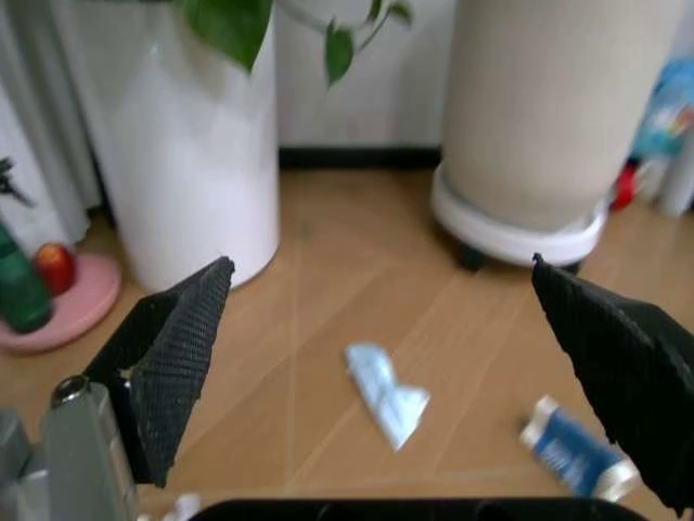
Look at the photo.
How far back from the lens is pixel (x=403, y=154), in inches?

About 46.5in.

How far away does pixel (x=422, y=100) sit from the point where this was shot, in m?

Estimated at 1.118m.

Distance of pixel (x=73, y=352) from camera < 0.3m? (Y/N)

N

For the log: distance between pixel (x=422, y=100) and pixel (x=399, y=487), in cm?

roughly 90.7cm

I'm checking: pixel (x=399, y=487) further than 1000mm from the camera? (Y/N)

N

